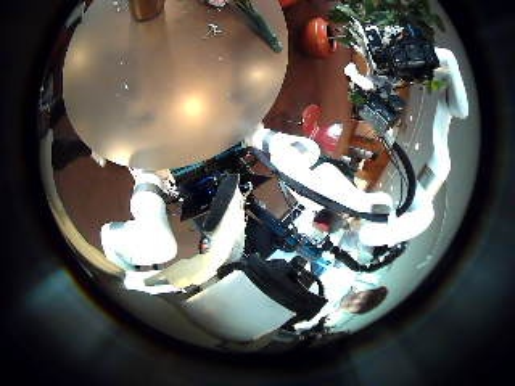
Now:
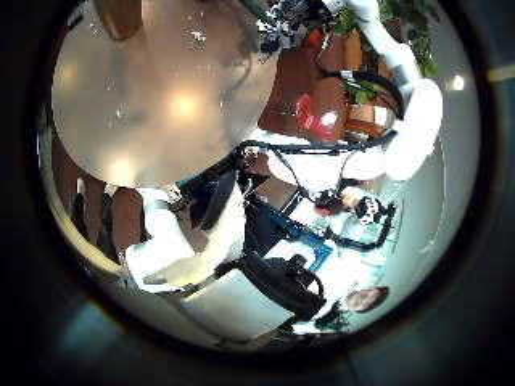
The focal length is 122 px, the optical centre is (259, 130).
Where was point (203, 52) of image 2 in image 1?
[217, 44]
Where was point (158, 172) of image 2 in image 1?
[158, 158]
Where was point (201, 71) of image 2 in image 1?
[214, 63]
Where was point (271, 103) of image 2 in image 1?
[277, 108]
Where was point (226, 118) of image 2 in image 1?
[232, 112]
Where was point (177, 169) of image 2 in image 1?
[177, 157]
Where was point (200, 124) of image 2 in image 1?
[206, 114]
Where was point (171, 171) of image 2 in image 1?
[171, 157]
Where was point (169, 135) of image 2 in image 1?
[174, 121]
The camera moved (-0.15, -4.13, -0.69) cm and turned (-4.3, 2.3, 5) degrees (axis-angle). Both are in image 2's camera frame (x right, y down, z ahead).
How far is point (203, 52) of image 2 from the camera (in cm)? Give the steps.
Match in image 1: (217, 44)
Lens distortion: too large to triangulate
Estimated depth ≈ 29.9 cm
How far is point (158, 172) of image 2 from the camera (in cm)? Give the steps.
Match in image 1: (158, 158)
Lens distortion: too large to triangulate
Estimated depth ≈ 28.1 cm
